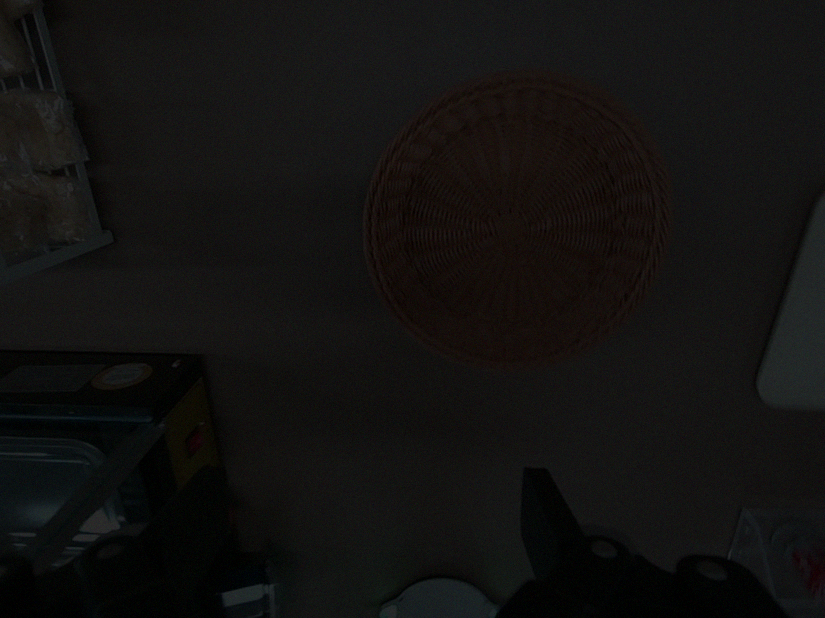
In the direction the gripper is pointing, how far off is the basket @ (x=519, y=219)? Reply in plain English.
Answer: Estimated 367 mm.
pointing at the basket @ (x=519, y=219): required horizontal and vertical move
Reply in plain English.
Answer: Approximately 119 mm to the right and 91 mm up.
